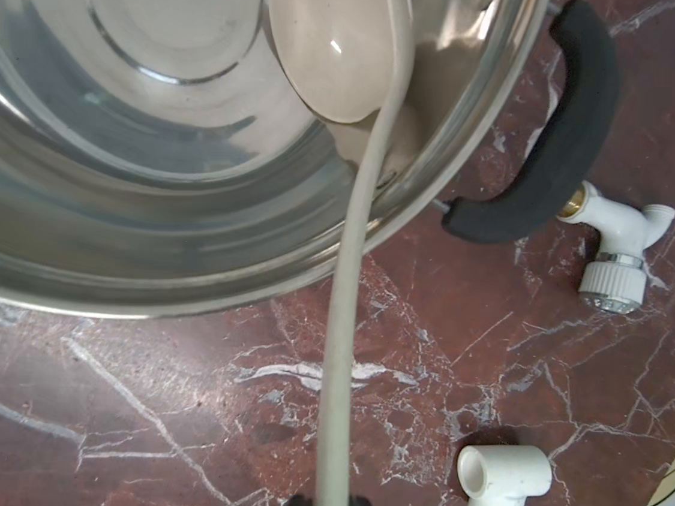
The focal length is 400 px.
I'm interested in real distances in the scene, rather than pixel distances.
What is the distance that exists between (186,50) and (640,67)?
12.14 inches

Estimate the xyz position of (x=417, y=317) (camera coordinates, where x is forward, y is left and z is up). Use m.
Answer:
(0.282, -0.056, -0.043)

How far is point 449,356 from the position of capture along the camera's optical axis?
29.3cm

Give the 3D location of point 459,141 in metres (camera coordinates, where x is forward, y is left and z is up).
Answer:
(0.142, -0.042, 0.035)

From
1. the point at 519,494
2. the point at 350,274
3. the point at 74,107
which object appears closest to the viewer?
the point at 350,274

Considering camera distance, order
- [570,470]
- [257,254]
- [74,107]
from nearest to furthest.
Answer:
[257,254] → [74,107] → [570,470]

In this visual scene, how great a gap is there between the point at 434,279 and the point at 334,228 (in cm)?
15.1

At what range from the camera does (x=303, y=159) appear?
23.4 cm

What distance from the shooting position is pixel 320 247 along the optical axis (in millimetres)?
139

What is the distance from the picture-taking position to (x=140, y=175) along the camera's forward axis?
218 mm

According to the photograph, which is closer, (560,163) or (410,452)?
(560,163)

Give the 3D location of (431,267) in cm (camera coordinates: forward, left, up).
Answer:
(27.9, -6.5, -1.0)

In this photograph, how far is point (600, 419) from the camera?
345mm

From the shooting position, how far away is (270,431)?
26.4 centimetres

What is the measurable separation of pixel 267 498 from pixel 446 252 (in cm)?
20.3

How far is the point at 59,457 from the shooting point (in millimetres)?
231

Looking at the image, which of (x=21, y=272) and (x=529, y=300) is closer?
(x=21, y=272)

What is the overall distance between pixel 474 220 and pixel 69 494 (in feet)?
0.897

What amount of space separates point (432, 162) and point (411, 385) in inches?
7.39

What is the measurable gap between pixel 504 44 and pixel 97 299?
153 mm

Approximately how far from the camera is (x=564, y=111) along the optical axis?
5.78 inches

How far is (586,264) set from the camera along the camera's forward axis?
31.4 centimetres

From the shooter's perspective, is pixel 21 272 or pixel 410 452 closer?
pixel 21 272
